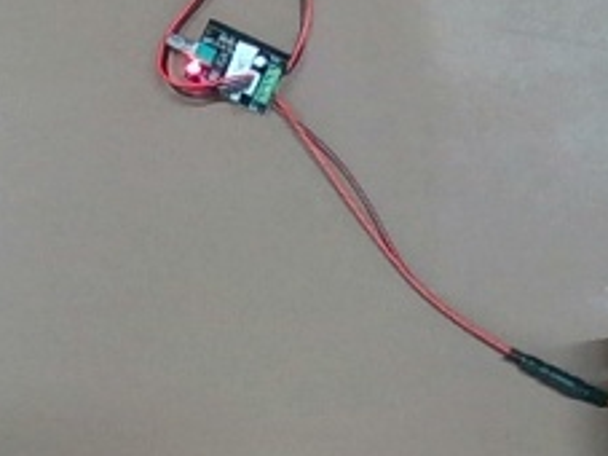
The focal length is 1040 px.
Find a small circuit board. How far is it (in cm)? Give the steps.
Pixel: (253, 68)
Edge pixels: (196, 46), (277, 87)
Apparent size = sqrt((277 - 196)^2 + (87 - 46)^2) = 91 px
Actual size ≈ 4.9 cm
Distance from the camera = focal length * actual size / apparent size = 1040 * 4.9 / 91 = 56.0 cm
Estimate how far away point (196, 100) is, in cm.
57.3
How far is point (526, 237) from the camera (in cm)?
56.8
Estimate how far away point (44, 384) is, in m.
0.59
